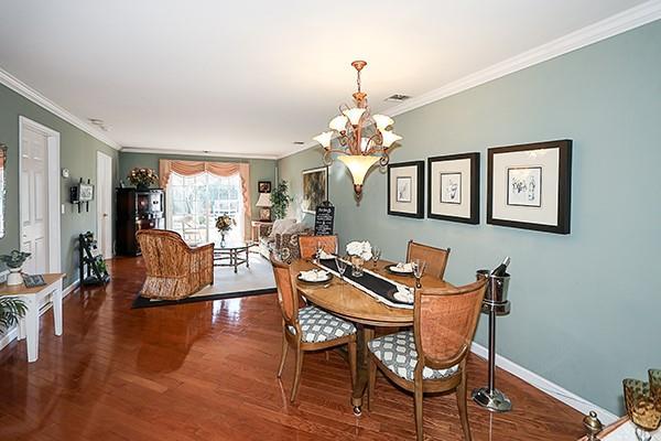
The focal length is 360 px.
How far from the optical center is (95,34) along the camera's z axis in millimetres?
2500

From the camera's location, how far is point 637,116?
2.17 metres

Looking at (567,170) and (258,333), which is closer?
(567,170)

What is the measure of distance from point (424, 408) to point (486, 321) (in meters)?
1.20

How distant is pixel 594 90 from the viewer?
7.87ft

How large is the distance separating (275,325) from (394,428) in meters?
2.02

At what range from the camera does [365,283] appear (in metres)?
2.74

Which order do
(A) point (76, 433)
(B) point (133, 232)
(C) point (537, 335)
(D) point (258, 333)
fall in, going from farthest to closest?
(B) point (133, 232), (D) point (258, 333), (C) point (537, 335), (A) point (76, 433)

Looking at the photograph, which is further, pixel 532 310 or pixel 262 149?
pixel 262 149

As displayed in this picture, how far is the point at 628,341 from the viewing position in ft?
7.32

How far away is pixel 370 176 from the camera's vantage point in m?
5.23

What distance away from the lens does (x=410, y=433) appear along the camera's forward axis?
2.25 meters

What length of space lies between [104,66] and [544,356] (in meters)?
4.32

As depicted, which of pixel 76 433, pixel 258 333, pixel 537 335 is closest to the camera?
pixel 76 433

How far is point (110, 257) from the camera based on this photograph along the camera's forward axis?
310 inches

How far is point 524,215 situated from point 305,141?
5239 millimetres

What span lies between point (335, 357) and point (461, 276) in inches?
57.6

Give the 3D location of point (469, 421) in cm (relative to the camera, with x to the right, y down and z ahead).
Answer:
(92, 132, 238)

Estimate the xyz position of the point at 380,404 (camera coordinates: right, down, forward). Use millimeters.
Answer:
(356, 1303, 2574)

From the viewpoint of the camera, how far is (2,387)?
268 cm

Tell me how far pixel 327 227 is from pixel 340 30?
14.0ft

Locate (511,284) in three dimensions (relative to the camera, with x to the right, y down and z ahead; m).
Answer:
(1.52, 0.54, 3.05)

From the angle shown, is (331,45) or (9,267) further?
(9,267)
